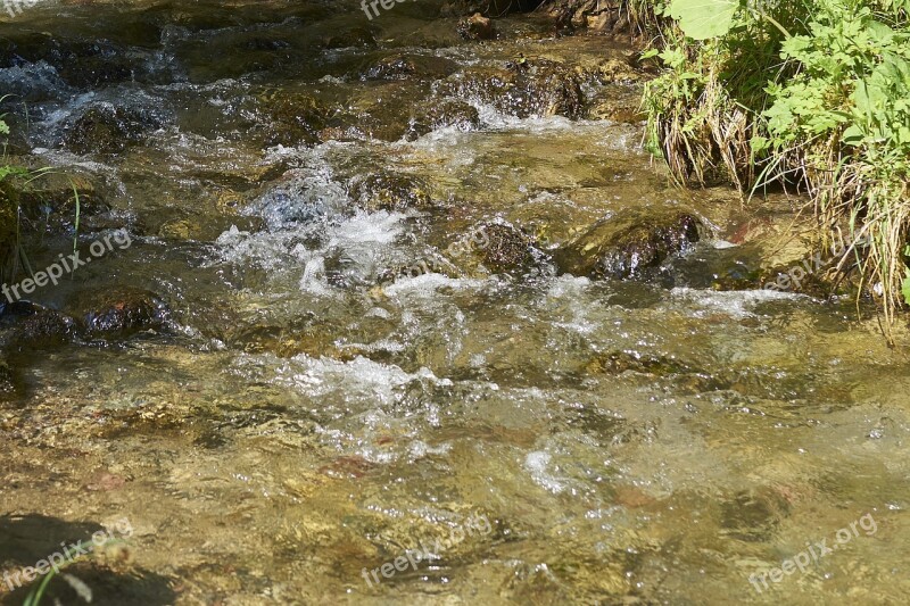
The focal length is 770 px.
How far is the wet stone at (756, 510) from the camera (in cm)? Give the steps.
Endpoints: (721, 513), (790, 513)
True size ≈ 24.7 cm
Size in the image = 790 - 721 = 69 px
Depth = focal length · true size / size in the image = 770 · 24.7 / 69 = 275.6 cm
